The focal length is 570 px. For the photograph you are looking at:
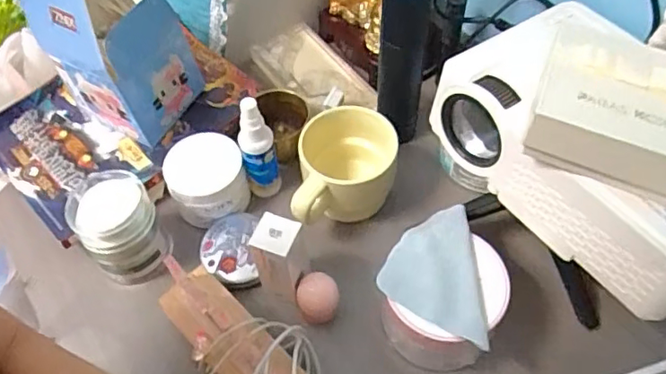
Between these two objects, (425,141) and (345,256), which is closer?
(345,256)

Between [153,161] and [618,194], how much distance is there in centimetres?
39.6

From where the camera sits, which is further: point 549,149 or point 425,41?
point 425,41

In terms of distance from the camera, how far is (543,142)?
1.079ft

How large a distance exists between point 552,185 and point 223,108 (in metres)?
0.332

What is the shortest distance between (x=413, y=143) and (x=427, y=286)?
19.9 cm

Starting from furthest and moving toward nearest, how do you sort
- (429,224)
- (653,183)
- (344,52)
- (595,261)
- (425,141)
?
(344,52) > (425,141) > (429,224) > (595,261) > (653,183)

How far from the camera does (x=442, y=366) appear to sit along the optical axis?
438 millimetres

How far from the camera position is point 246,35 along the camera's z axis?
637 millimetres

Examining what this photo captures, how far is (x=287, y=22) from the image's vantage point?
0.646 meters

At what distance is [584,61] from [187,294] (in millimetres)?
328

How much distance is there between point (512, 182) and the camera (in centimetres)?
39.6

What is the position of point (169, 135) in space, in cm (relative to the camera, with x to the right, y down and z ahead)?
(-15.7, -5.0, 54.2)

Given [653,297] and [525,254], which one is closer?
[653,297]

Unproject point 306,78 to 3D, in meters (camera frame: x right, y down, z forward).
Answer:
(-0.029, -0.120, 0.620)

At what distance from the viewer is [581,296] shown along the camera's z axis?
450 millimetres

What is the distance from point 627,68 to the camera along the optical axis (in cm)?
34.0

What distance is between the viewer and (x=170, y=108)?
0.538 m

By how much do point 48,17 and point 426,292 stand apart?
0.374m

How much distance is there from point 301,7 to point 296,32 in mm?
31

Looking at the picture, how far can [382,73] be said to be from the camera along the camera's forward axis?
0.586 m

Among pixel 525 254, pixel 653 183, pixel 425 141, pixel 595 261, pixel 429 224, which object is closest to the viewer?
pixel 653 183

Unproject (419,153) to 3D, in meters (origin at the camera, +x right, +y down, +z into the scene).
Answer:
(0.088, -0.034, 0.574)
